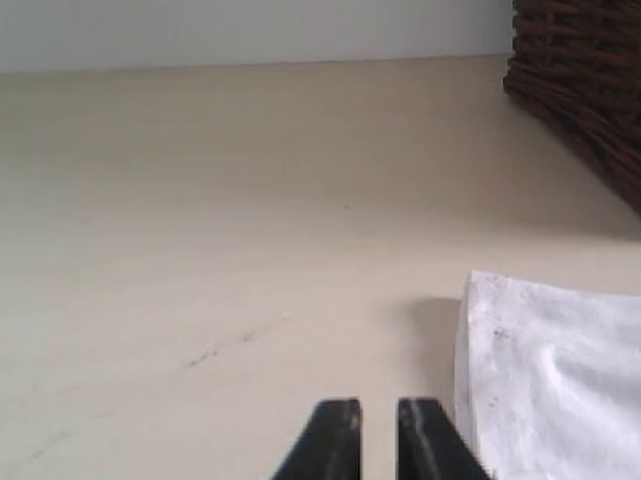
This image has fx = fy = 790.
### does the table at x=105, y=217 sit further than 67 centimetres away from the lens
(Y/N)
N

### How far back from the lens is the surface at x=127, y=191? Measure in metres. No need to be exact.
0.52 metres

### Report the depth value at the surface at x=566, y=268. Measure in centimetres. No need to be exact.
43 centimetres

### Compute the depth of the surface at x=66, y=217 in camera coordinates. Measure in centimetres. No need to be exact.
49 centimetres

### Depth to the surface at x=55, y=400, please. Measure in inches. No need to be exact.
14 inches

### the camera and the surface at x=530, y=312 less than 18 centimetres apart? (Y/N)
N

